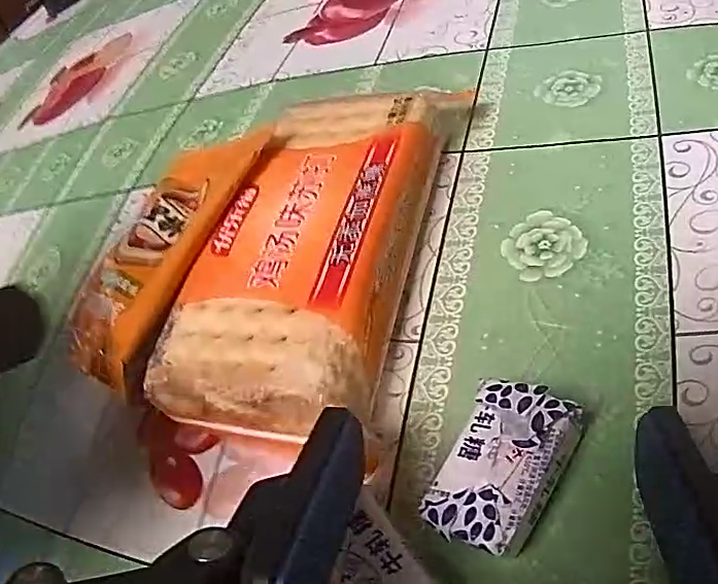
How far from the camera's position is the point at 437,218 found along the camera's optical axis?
0.179 metres

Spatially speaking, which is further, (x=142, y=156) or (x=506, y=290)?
(x=142, y=156)

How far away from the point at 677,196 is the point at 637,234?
0.056 ft

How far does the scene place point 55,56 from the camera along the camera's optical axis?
0.443 m

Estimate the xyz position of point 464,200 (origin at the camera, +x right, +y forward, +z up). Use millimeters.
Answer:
(30, 180, 26)

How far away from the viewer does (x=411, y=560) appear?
112 mm

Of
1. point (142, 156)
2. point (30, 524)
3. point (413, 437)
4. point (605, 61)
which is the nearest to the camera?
point (413, 437)

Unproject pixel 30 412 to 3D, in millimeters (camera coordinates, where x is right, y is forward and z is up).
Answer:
(-117, 199, -42)

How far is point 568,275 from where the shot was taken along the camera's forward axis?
0.151 m

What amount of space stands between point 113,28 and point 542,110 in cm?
36.0

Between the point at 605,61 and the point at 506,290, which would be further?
the point at 605,61

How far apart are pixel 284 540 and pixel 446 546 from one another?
5.3 cm

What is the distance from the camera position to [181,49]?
33.2 cm

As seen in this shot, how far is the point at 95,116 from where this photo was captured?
323mm

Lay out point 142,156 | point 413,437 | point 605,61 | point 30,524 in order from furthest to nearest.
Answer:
point 142,156 → point 605,61 → point 30,524 → point 413,437

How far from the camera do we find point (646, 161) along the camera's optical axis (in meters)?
0.162

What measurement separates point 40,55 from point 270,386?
1.543ft

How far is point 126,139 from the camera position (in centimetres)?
28.7

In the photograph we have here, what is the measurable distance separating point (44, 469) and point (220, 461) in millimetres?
73

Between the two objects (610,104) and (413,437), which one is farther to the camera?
(610,104)

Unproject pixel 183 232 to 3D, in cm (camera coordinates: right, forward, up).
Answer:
(-5.1, 17.8, 1.6)

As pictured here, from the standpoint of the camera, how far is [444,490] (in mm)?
118

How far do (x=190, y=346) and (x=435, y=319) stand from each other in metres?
0.062
